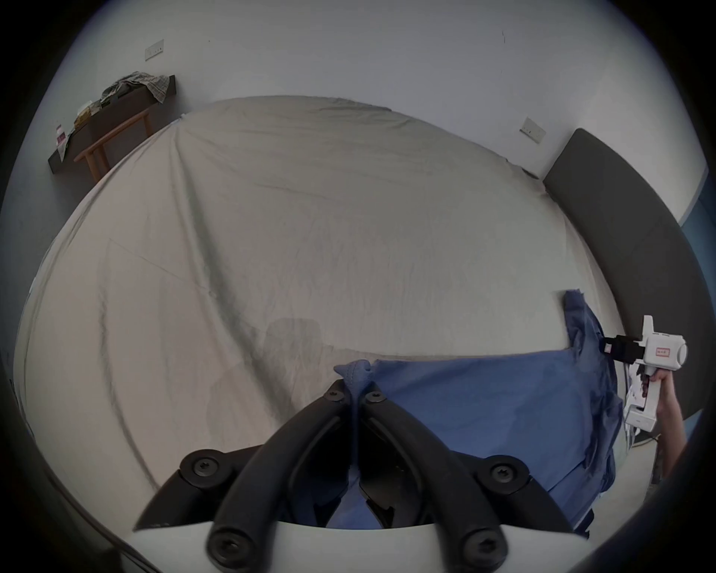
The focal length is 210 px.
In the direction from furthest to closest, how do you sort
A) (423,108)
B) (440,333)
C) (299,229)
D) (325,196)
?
(423,108), (325,196), (299,229), (440,333)

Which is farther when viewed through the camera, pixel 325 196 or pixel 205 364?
pixel 325 196

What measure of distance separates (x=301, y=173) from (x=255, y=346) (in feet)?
0.991

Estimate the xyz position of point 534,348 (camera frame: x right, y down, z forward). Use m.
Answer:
(0.275, 0.096, 0.248)

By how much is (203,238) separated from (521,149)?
1478 millimetres

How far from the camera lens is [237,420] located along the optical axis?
144 mm

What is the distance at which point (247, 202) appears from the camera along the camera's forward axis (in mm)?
275

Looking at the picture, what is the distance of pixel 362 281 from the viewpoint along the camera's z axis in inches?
9.63

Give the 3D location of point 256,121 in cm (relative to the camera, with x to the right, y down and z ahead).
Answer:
(-31.0, -50.7, 47.0)

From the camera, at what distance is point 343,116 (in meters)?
0.582

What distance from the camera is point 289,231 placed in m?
0.262

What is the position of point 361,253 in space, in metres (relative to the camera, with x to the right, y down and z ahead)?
(0.005, -0.043, 0.266)

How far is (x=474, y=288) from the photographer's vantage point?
0.914 ft

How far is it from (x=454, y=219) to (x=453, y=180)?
0.184 metres

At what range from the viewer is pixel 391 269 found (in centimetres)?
26.2

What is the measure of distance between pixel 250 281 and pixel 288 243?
68mm

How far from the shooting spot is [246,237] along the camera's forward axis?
0.243 meters

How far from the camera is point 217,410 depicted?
0.144 meters

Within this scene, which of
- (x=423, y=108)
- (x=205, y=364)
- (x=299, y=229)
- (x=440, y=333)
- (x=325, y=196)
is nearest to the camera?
(x=205, y=364)

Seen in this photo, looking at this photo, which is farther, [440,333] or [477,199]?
[477,199]

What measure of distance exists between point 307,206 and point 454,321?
25.5 cm

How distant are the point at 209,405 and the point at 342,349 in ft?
0.463

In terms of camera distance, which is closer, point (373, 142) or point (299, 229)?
point (299, 229)
